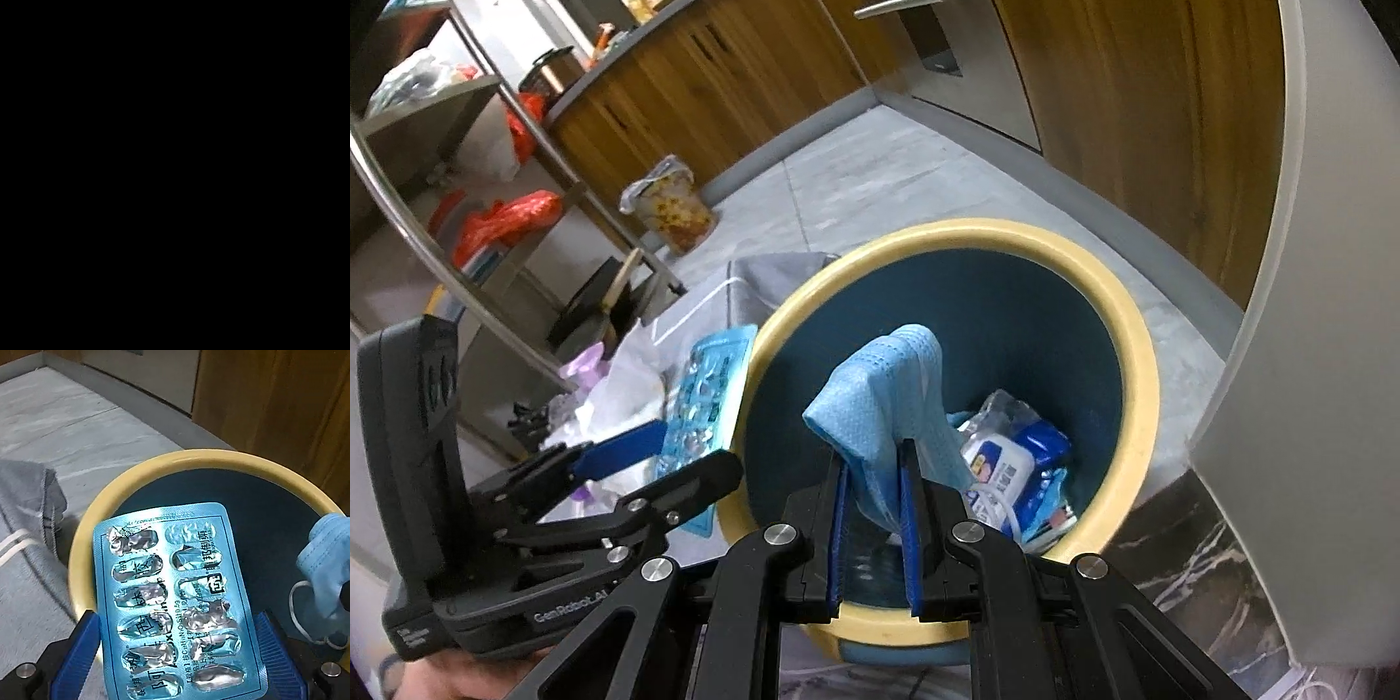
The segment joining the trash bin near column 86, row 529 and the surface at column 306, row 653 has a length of 172 mm.
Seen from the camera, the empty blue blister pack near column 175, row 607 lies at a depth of 116 mm.
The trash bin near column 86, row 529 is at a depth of 203 mm.
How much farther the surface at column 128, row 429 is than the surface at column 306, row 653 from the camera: 701 mm.
